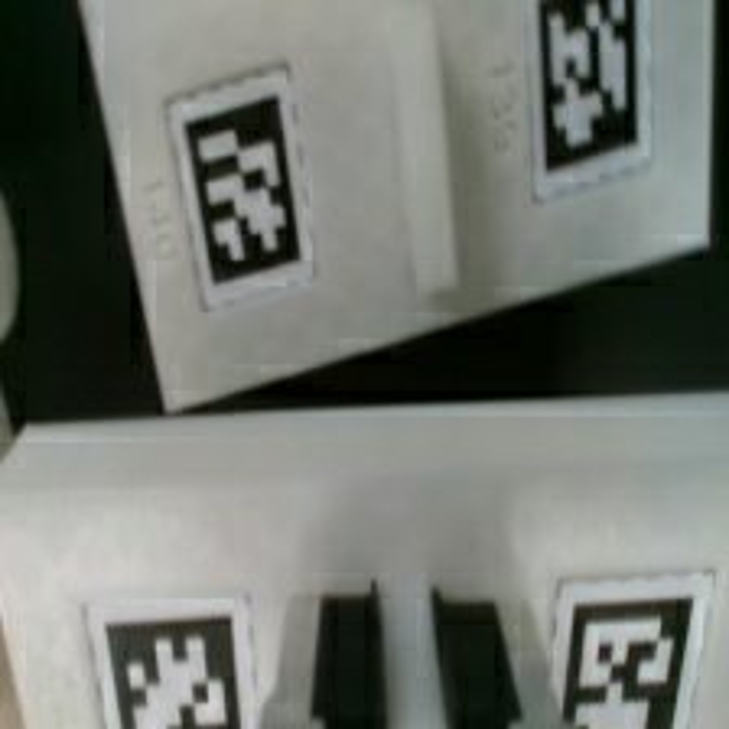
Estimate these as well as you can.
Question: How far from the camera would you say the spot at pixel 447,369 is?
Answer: 13.1 centimeters

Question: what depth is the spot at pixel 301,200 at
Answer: 11.0 centimeters

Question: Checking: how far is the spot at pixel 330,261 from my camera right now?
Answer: 11.3 centimeters

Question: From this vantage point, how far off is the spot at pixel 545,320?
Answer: 13.0 centimeters

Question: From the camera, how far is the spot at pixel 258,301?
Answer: 11.4 centimeters

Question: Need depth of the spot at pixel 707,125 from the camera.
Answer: 11.2 centimeters

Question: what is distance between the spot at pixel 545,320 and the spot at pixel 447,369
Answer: 2.5 centimeters

